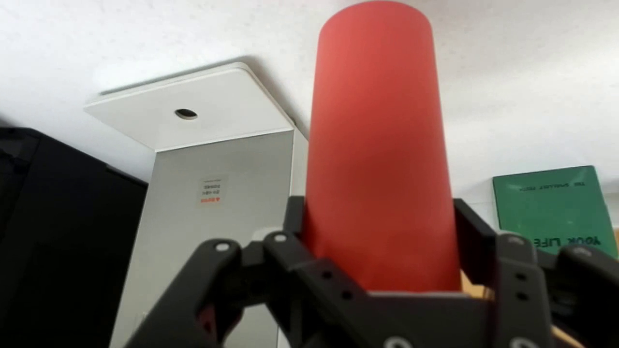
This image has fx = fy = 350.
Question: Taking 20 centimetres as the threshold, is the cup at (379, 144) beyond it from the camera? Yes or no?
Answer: no

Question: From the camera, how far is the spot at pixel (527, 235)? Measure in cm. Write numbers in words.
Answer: forty-five centimetres

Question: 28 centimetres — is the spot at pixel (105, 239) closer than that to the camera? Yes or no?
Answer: no

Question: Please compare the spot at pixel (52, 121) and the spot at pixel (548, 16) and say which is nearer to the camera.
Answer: the spot at pixel (548, 16)

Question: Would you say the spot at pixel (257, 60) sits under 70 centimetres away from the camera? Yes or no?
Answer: yes

